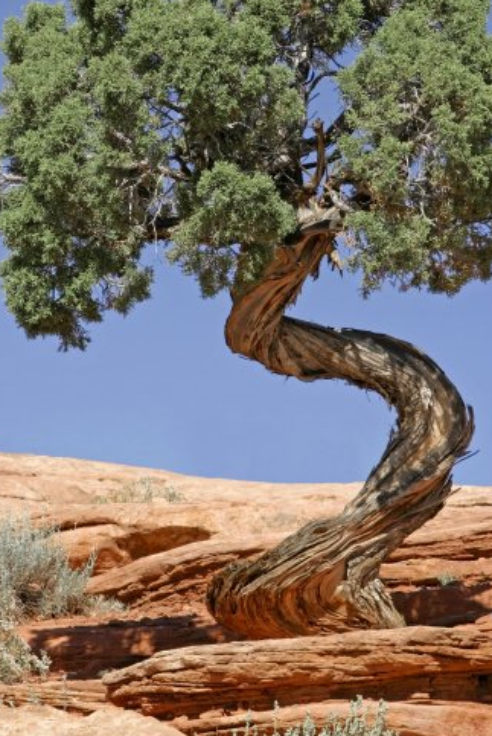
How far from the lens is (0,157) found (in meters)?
16.0

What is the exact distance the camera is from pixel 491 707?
1131 centimetres

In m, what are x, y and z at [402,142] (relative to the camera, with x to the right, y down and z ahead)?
(1.57, -2.25, 14.33)

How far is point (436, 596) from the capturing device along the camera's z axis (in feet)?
53.9

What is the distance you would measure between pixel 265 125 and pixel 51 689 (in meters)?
5.71

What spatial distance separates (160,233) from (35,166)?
1.50m

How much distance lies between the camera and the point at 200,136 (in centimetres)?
1407

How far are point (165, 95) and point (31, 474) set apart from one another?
1346cm

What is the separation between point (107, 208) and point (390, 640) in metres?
5.34

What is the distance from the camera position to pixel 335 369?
15508mm

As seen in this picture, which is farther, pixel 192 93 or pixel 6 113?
pixel 6 113

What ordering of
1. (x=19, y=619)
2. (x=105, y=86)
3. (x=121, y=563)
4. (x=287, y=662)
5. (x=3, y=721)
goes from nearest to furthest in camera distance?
(x=3, y=721)
(x=287, y=662)
(x=105, y=86)
(x=19, y=619)
(x=121, y=563)

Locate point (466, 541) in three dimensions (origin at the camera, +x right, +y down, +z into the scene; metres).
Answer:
(2.80, 2.20, 18.29)

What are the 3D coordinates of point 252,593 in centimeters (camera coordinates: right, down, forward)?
(6, 235, 1505)

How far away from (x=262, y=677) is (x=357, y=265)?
448 cm

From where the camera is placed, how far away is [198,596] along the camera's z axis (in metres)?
18.9

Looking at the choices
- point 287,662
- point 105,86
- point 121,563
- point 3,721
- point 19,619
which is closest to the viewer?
point 3,721

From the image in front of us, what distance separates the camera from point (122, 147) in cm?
1435

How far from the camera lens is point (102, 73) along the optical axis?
46.1ft

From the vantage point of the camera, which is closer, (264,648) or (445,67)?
(264,648)

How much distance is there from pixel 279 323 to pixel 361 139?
2.26 meters

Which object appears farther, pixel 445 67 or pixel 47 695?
pixel 445 67

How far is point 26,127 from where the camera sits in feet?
51.1
